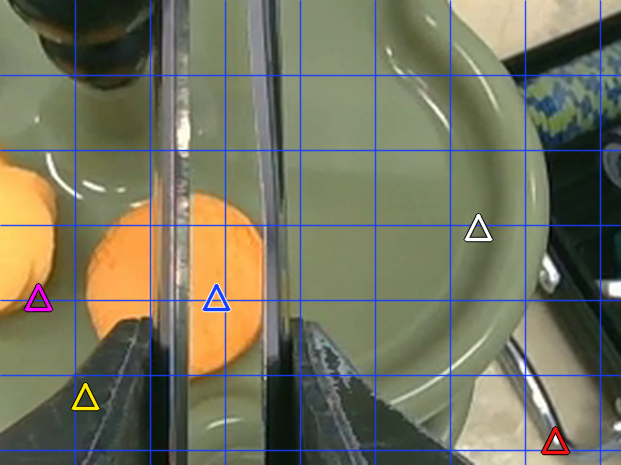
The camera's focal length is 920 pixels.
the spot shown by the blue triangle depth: 20 cm
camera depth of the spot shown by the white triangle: 21 cm
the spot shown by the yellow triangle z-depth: 11 cm
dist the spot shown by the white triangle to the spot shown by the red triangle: 27 cm
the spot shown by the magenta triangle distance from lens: 20 cm
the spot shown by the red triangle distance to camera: 46 cm
